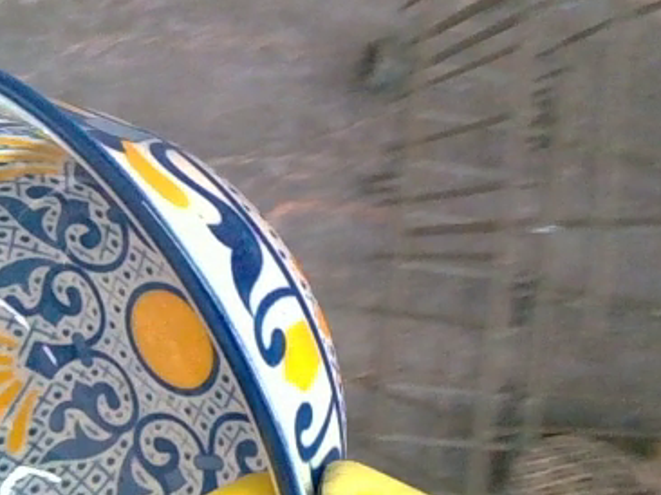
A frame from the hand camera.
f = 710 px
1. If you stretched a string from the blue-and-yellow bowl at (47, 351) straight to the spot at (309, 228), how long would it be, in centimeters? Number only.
28.1
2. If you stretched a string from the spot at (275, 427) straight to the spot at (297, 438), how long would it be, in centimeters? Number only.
0.5
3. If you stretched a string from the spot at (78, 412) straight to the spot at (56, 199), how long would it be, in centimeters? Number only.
4.6
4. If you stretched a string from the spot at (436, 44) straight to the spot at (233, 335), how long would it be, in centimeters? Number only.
41.8
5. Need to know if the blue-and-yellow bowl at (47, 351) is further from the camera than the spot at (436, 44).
no
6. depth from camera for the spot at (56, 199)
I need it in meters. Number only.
0.136
